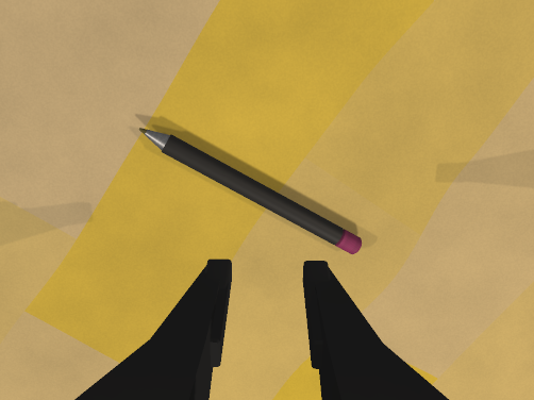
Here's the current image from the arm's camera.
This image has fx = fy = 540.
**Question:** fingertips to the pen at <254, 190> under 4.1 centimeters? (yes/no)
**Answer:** no

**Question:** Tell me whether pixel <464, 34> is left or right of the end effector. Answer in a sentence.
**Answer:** Measured against the claw, pixel <464, 34> lies right.

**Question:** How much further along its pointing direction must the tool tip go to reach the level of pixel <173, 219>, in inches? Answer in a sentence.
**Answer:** Only counting the approach direction, pixel <173, 219> is forward of the fingertip plane by 2.6 inches.

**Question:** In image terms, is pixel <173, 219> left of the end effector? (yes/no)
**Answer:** yes

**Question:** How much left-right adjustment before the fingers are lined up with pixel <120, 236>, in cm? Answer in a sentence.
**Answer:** The TCP must translate sideways to align with pixel <120, 236>, by 5.8 centimeters left.

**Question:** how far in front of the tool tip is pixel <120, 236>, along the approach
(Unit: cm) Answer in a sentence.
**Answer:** The forward offset of pixel <120, 236> from the gripper's fingertips along the tool axis is 6.5 centimeters.

